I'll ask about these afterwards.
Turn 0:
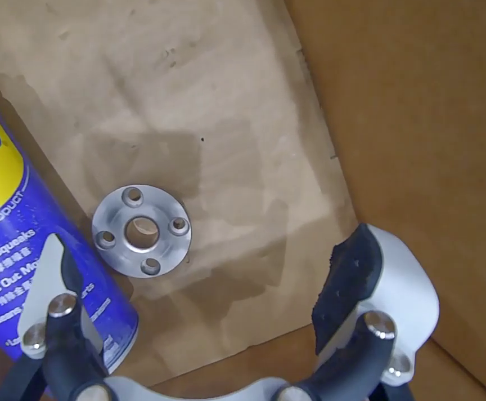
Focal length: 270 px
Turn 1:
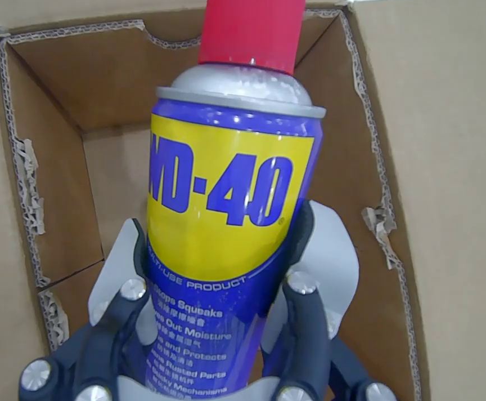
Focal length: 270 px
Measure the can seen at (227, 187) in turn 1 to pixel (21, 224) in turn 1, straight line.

Around 12.5 centimeters.

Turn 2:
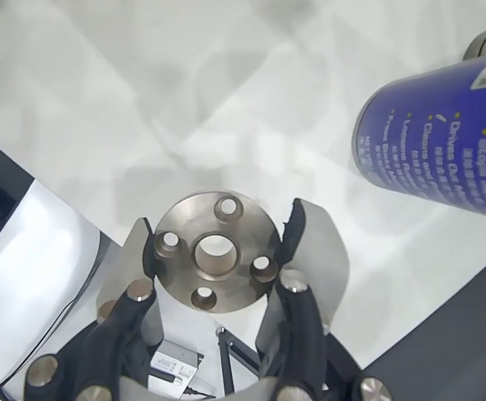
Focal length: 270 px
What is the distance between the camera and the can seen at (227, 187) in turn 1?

About 8.2 centimeters.

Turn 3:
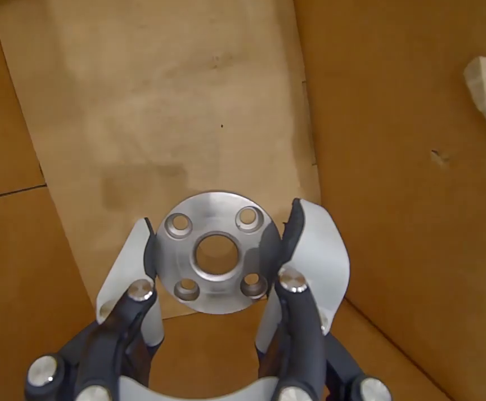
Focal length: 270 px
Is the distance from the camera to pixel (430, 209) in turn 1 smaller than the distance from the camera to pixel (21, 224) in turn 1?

no

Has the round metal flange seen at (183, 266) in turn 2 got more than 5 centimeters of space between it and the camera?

yes

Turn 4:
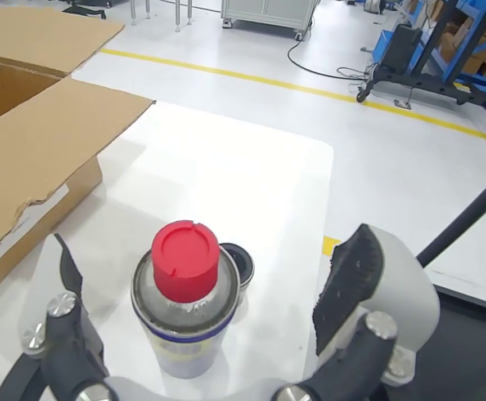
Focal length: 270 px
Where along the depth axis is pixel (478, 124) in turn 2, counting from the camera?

Its depth is about 9.5 centimeters.

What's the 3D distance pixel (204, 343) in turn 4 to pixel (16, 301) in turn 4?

Best guess: 25.9 centimeters.

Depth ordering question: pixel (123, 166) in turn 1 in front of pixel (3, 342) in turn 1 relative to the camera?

no

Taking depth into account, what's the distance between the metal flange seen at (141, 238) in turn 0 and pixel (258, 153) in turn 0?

I'd say 8.5 centimeters.

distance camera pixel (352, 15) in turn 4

Roughly 418.6 centimeters.

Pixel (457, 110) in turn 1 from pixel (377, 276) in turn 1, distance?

It comes to 13.0 centimeters.

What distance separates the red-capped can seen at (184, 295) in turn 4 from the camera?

It's 12.2 centimeters away.

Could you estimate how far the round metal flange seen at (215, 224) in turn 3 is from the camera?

It's about 11.0 centimeters away.

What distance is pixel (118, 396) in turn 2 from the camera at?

About 5.3 centimeters from the camera.

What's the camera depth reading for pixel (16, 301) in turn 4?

Somewhere near 25.8 centimeters.

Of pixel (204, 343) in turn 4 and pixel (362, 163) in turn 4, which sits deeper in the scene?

Pixel (362, 163) in turn 4 is more distant.

